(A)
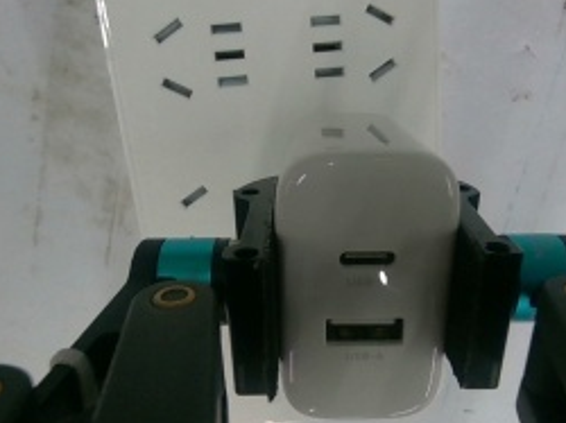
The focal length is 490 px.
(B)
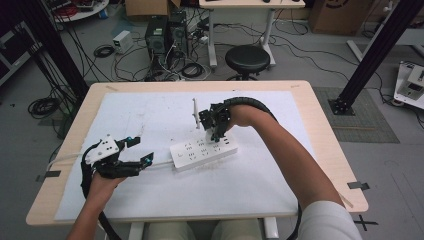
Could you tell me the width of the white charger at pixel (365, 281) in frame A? The white charger at pixel (365, 281) in frame A: about 2.6 cm.
